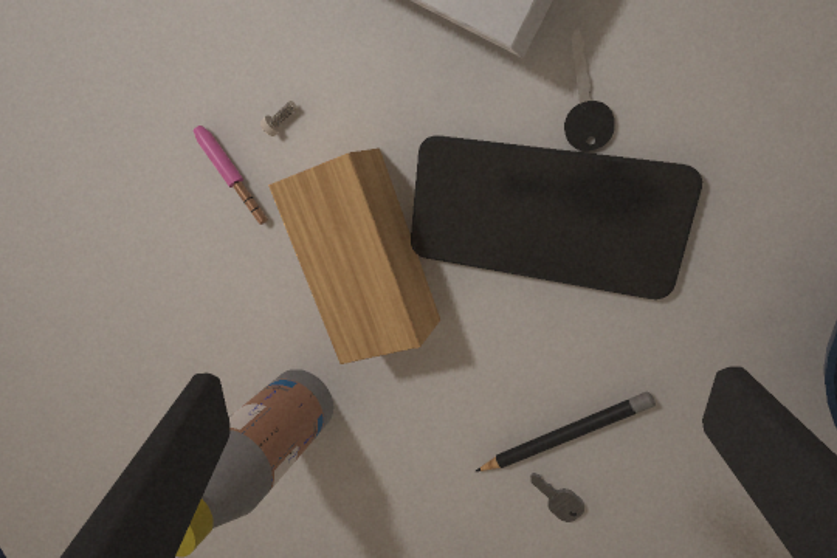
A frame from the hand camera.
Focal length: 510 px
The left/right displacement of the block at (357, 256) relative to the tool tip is 42 mm to the left.
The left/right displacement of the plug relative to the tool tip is 126 mm to the left.
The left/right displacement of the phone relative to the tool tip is 61 mm to the right.
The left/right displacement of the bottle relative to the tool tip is 97 mm to the left.
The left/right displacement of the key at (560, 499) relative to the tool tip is 78 mm to the right.
